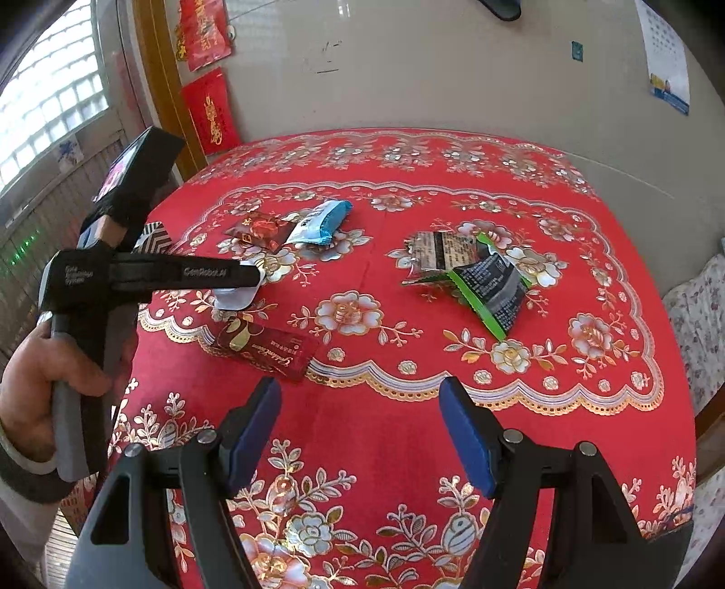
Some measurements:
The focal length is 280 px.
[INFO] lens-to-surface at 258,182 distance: 40.6 cm
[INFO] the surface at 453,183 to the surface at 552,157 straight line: 29.5 cm
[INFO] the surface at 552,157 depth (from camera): 39.8 cm
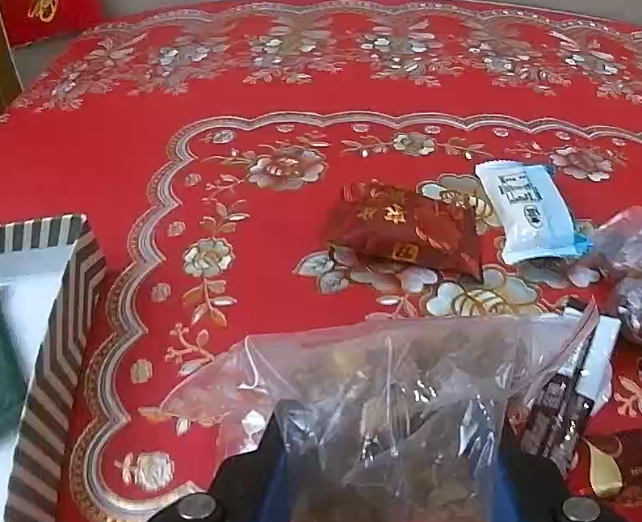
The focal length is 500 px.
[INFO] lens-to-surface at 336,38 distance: 44.7 cm
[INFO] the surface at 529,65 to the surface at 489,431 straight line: 40.1 cm
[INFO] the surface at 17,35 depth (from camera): 56.4 cm
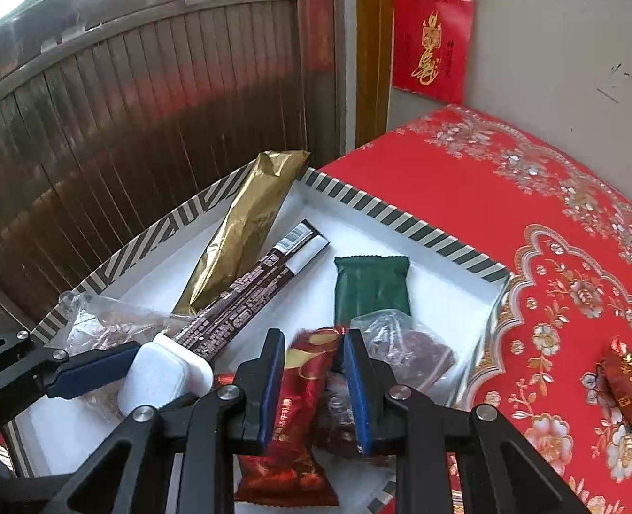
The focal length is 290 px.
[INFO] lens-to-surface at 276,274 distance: 18.1 cm
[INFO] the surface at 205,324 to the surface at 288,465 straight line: 8.6 cm
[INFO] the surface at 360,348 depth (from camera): 10.3 cm
